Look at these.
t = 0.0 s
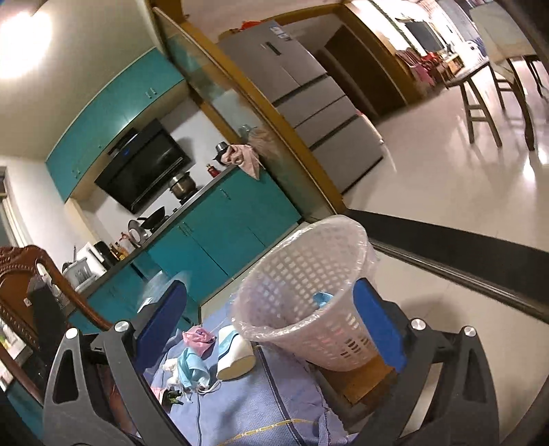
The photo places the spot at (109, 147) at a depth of 1.53 m.
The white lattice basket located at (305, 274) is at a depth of 0.50 m.
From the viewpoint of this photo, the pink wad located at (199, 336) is 0.39 m away.
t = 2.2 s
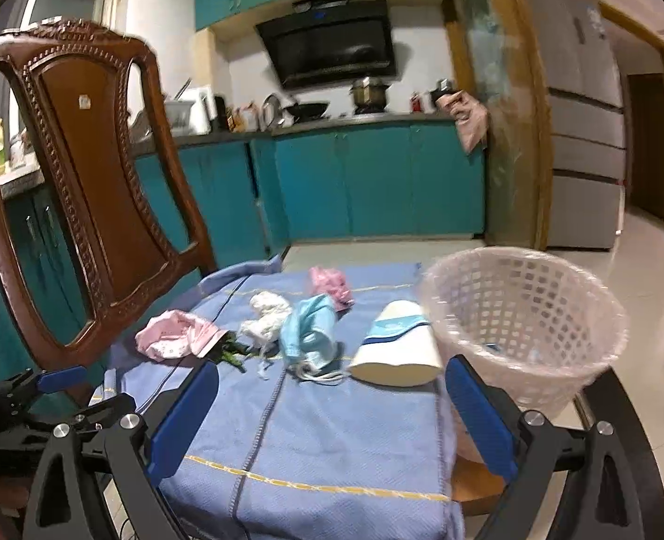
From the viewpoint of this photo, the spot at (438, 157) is 1.52 m away.
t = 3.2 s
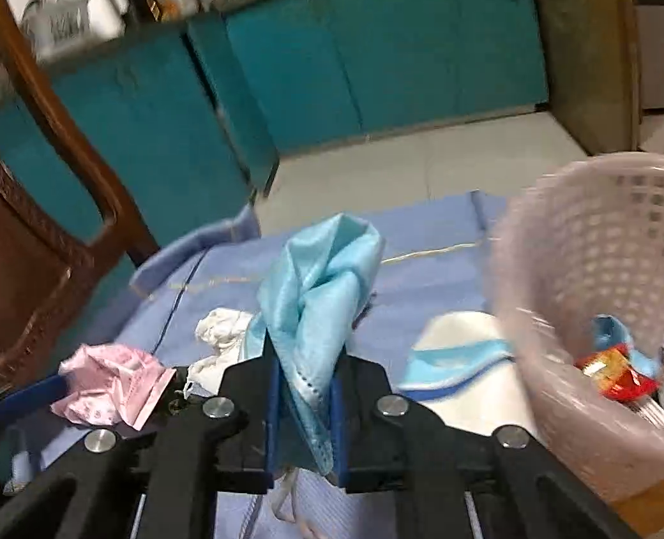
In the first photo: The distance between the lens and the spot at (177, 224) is 1.68 m.
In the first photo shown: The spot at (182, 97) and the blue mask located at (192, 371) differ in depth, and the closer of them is the blue mask located at (192, 371).
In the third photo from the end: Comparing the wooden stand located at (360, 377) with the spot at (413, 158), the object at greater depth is the spot at (413, 158).
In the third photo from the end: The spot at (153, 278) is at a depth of 1.42 m.
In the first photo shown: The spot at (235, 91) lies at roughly 1.02 m from the camera.
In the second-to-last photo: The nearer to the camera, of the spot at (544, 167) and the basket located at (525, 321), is the basket located at (525, 321).
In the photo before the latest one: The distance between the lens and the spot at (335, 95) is 1.87 m.
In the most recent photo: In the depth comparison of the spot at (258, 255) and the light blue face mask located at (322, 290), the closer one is the light blue face mask located at (322, 290).
